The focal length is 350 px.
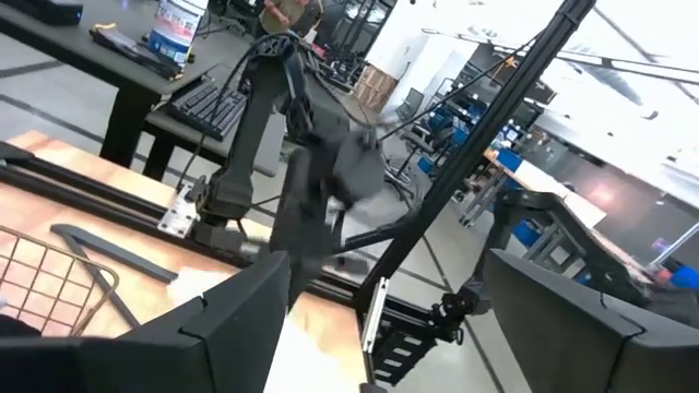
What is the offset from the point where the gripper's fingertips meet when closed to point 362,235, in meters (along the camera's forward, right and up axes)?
(0.619, 0.010, -0.053)

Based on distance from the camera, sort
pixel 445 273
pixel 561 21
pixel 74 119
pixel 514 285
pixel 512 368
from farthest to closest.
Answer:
pixel 445 273, pixel 512 368, pixel 74 119, pixel 561 21, pixel 514 285

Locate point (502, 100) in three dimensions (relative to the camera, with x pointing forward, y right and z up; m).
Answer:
(0.619, 0.265, 0.175)

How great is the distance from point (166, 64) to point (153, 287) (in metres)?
0.660

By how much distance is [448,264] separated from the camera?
3831 millimetres

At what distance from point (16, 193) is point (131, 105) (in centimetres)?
38.2

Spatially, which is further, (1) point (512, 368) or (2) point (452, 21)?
(2) point (452, 21)

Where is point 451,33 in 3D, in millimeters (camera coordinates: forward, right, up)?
(5490, 1550, 2607)

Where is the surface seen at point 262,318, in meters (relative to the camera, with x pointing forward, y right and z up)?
(0.083, -0.021, -0.028)

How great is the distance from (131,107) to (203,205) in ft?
1.413

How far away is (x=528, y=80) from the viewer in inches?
23.53

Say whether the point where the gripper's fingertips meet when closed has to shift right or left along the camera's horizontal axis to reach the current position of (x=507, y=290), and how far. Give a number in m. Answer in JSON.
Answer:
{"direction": "right", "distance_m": 0.031}

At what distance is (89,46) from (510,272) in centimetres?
108.7

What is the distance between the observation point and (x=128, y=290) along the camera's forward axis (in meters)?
0.533

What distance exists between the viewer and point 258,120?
62.6 centimetres

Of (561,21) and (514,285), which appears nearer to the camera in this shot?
(514,285)

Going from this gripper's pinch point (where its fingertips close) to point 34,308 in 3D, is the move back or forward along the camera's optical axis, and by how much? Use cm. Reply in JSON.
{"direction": "forward", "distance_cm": 33.7}

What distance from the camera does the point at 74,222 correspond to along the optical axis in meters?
0.585

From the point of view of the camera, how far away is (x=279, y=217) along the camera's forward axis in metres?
0.405

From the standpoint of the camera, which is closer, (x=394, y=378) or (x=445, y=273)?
(x=394, y=378)

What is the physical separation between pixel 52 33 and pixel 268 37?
2.001 ft

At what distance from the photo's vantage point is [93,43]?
0.866 metres

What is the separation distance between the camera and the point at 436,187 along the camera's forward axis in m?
0.693

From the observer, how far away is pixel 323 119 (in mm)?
417

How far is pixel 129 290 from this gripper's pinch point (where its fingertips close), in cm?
56.2

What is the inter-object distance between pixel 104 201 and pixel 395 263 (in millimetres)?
577

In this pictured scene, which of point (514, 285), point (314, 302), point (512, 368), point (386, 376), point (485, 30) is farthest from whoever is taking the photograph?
point (485, 30)
